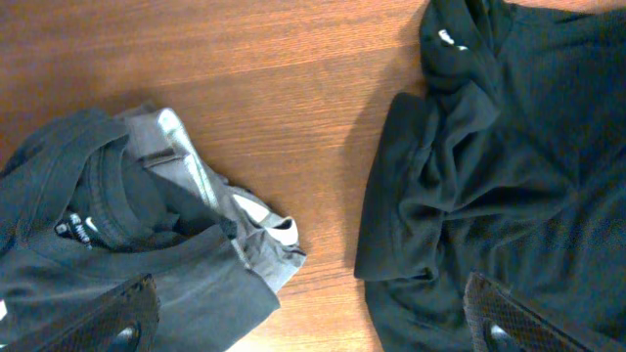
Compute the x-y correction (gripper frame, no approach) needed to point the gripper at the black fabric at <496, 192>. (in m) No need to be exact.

Right: 0.21 meters, down: 0.10 meters.

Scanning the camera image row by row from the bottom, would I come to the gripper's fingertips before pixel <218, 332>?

No.

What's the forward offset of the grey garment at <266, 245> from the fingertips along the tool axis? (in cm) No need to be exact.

20 centimeters.

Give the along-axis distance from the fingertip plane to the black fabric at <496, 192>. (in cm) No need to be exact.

24 centimeters.

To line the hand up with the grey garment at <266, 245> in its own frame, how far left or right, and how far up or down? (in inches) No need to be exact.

Left: 2 inches, down: 6 inches.

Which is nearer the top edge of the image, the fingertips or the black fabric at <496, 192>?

The black fabric at <496, 192>.

